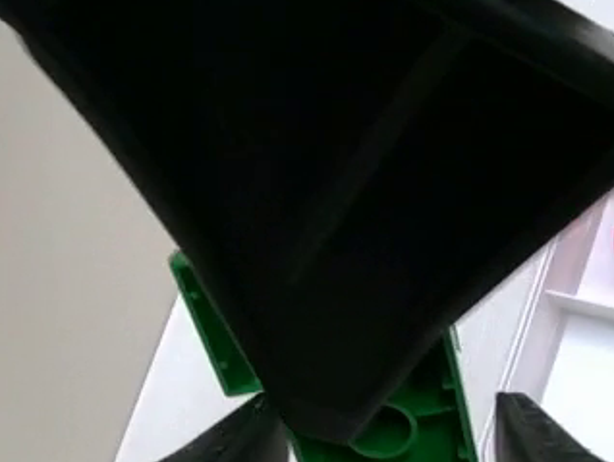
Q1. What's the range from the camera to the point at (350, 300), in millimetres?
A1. Approximately 103 millimetres.

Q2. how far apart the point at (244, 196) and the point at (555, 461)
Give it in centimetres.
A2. approx 5.4 centimetres

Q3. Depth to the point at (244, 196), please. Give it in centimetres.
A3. About 9.7 centimetres from the camera.

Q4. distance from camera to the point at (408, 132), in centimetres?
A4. Its depth is about 8.6 centimetres.

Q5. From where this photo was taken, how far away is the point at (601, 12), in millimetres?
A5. Roughly 478 millimetres.

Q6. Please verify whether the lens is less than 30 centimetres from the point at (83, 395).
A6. No

